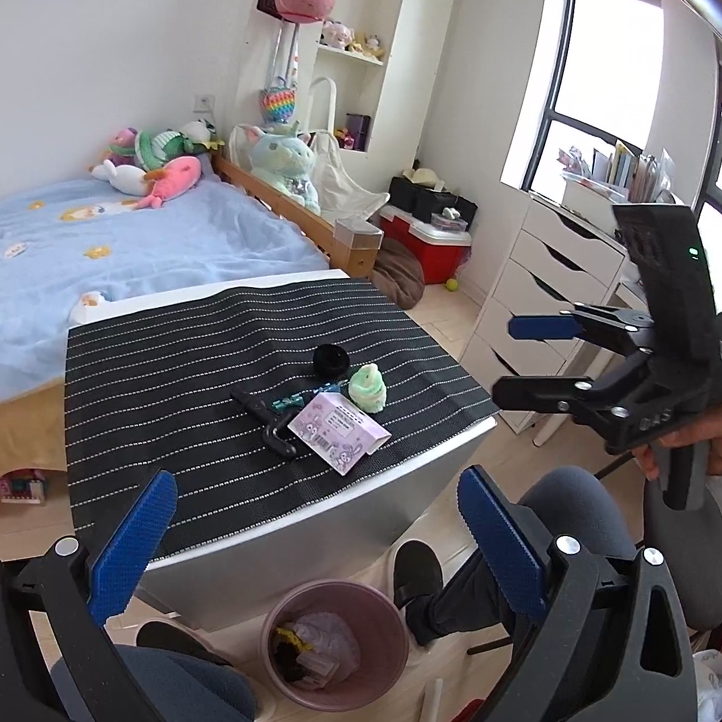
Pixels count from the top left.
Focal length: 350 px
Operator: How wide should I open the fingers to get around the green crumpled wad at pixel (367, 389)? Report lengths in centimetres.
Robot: 4cm
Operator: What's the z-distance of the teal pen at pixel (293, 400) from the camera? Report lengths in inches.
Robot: 12in
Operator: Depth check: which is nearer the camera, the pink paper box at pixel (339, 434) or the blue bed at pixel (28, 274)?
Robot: the pink paper box
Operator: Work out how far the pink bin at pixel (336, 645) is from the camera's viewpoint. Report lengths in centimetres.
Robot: 50cm
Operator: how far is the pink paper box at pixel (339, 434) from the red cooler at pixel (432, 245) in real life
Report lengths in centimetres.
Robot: 149cm
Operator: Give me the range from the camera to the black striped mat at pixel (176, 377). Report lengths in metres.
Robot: 0.32m
